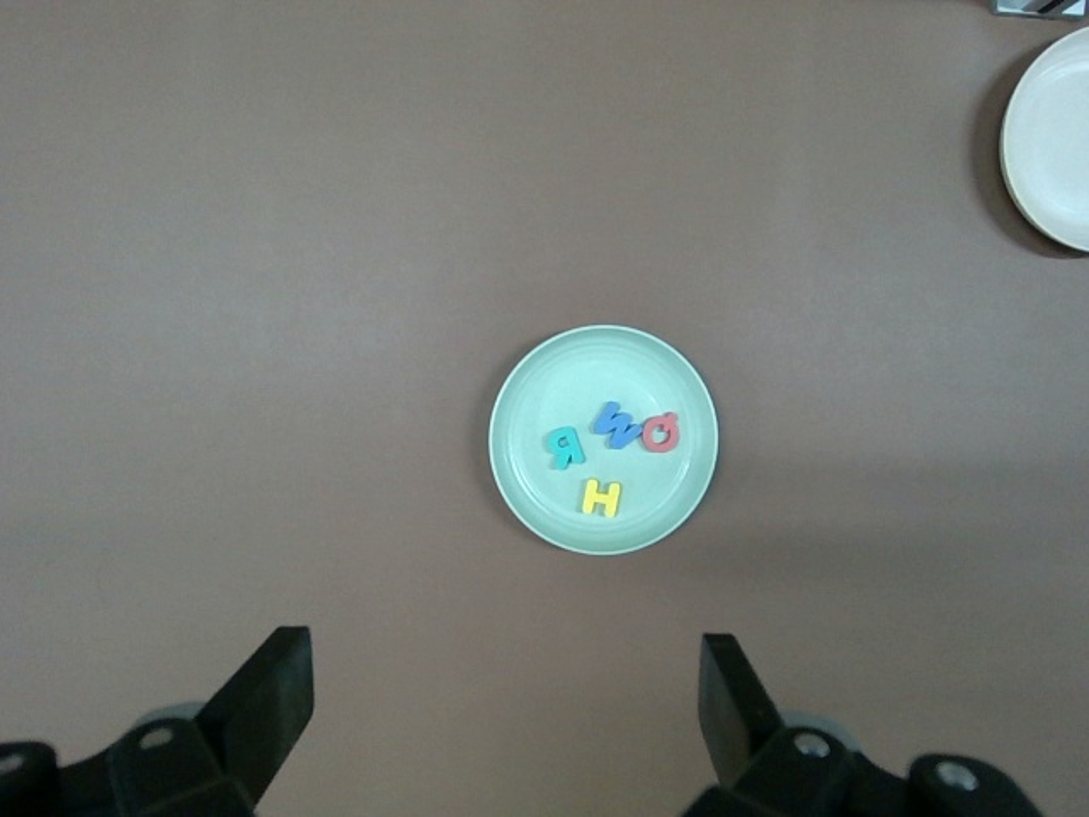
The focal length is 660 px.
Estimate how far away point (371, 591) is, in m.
0.597
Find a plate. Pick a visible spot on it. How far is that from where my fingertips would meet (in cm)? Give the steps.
Where the fingertips would meet: at (508, 665), depth ≈ 16.4 cm
Plate: at (603, 434), depth ≈ 59.1 cm
Ahead = object depth - fingertip depth = 59.1 - 16.4 = 42.7 cm
Right of the fingertips ≈ 5.8 cm
Down from the fingertips ≈ -4.5 cm
Straight-line distance = sqrt(ahead^2 + right^2 + down^2) = sqrt(42.7^2 + 5.8^2 + (-4.5)^2) = 43.3 cm
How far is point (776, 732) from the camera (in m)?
0.113
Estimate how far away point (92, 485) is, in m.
0.579
